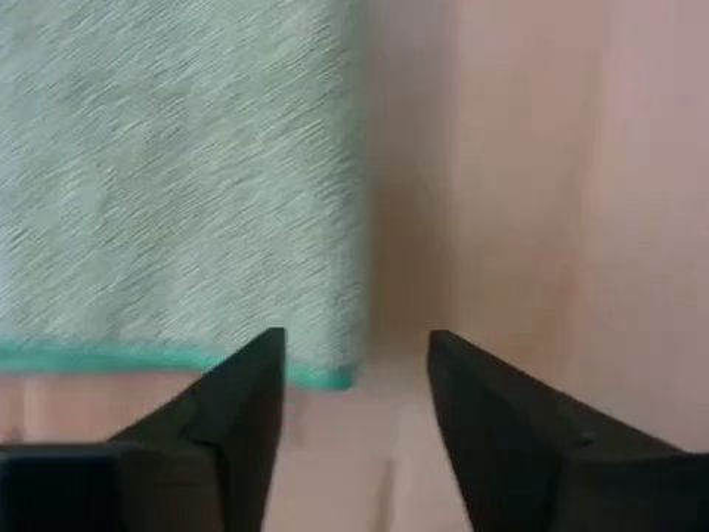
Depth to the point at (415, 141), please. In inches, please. Roughly 5 inches.
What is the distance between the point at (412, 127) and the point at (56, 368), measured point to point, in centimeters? Roughly 13 centimeters.
